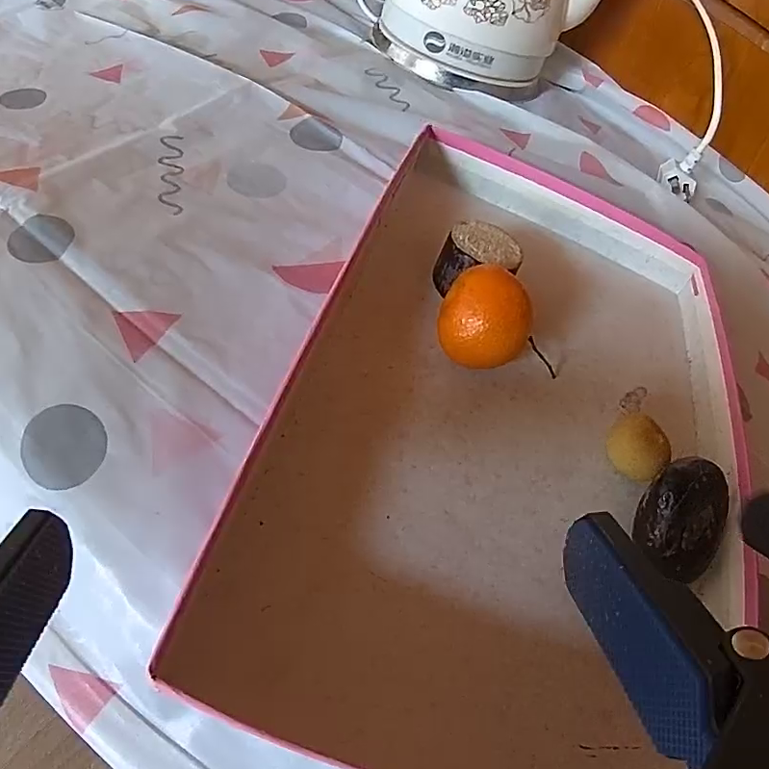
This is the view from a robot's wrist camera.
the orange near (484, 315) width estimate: 3.6 centimeters.
